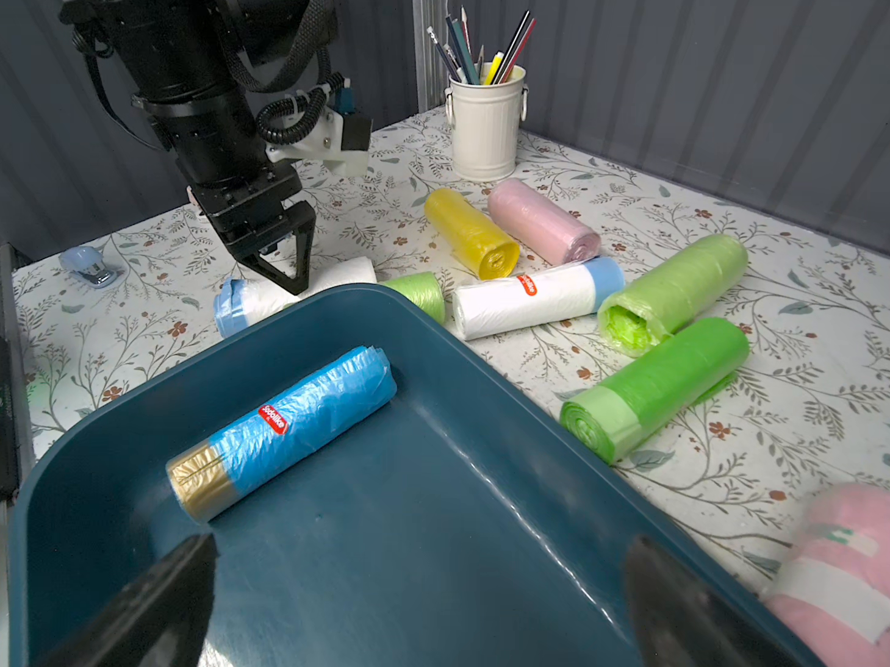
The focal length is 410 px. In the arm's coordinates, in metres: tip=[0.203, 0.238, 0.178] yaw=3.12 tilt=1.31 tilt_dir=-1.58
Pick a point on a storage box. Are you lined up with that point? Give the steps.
Storage box: at (489, 474)
Where the gripper would land if lowered straight down: below the image
Error right in the image ≈ 0.035 m
Error up in the image ≈ 0.108 m
Image right, in the arm's axes = (cos(yaw), sin(yaw)) = (cos(3.12), sin(3.12)) = (-1.000, 0.022)
Image up, in the arm's axes = (-sin(yaw), cos(yaw)) = (-0.022, -1.000)
Move = error right × image right + error up × image up = 0.035 × (-1.000, 0.022) + 0.108 × (-0.022, -1.000) = (-0.037, -0.107) m
Goal = tip + move = (0.203, 0.238) + (-0.037, -0.107) = (0.166, 0.131) m
Distance to move = √((-0.037)² + (-0.107)²) = 0.113 m
Lined up (within 0.02 m)? 0.113 ≥ 0.02, so no
